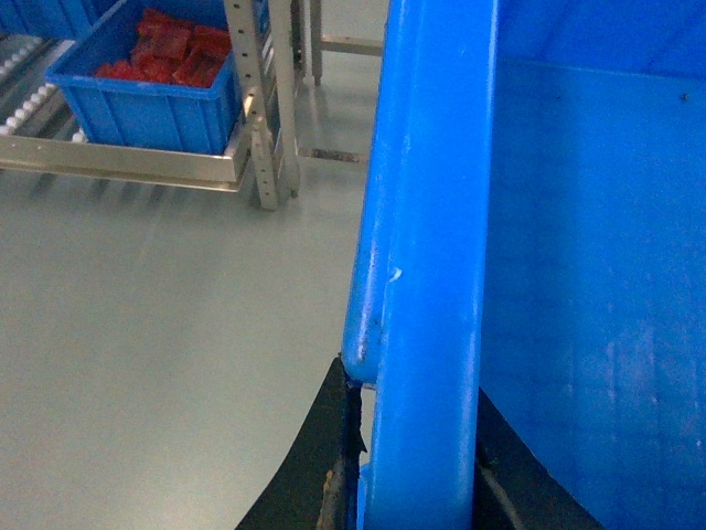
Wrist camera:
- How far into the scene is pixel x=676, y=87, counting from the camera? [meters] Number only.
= 0.273
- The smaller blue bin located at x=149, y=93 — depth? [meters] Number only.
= 0.909
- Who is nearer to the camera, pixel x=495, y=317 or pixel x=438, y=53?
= pixel x=438, y=53
